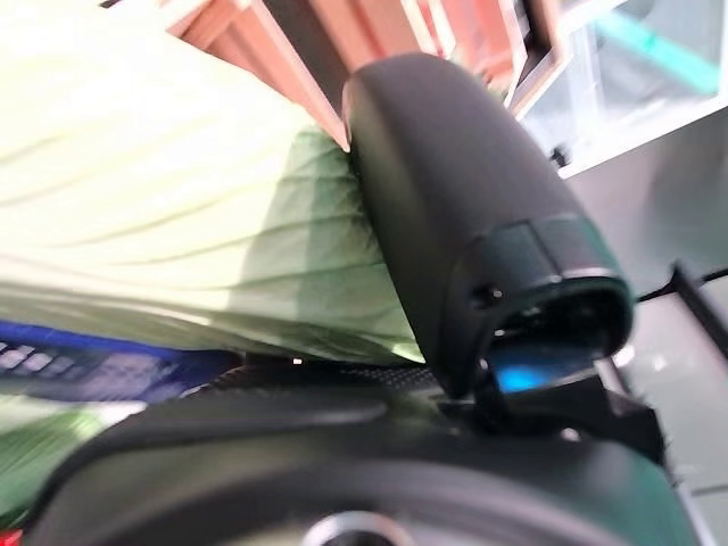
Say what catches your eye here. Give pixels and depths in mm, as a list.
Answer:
- cabbage leaves (159, 193): 93 mm

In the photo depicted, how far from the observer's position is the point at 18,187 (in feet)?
0.267

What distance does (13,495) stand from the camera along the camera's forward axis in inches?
15.91

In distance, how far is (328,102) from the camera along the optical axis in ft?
1.818

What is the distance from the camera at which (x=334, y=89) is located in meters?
0.561

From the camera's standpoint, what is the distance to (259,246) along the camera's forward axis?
100mm

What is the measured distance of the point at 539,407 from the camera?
0.054 m
